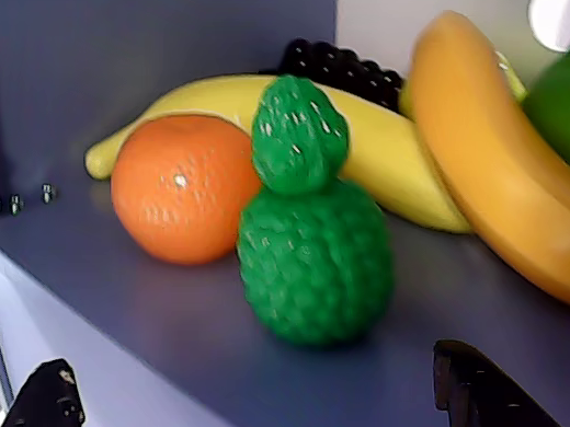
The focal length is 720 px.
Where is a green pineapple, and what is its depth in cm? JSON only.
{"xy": [310, 230], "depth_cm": 17.9}
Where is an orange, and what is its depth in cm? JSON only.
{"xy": [182, 185], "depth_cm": 22.0}
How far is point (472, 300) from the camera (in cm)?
22.5
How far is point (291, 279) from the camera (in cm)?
18.0
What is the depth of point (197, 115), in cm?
24.1
